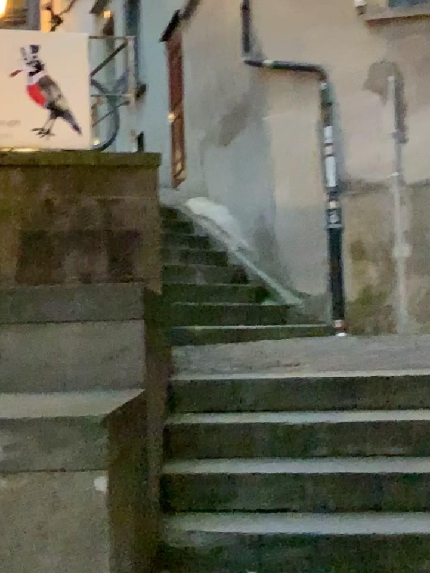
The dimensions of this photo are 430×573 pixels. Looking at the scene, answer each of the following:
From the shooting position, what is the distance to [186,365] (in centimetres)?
462

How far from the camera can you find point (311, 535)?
3342 mm

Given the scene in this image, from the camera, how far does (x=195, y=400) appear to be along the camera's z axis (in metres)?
4.29

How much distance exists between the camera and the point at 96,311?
3110 millimetres

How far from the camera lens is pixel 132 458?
2.74m

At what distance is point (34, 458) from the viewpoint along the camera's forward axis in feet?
6.85

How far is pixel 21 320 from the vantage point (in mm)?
3137

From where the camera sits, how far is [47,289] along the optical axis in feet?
10.5

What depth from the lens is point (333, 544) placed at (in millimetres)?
3310
